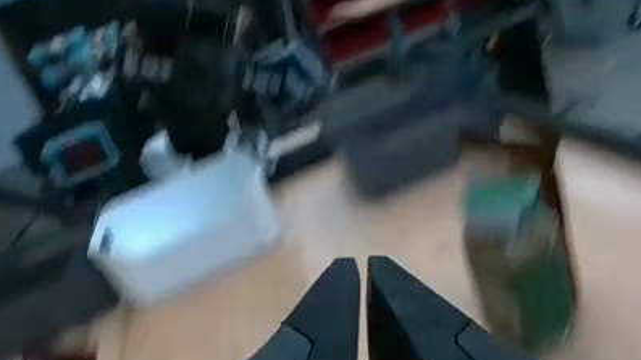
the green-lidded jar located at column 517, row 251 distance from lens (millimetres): 269
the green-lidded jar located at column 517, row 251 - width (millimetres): 51
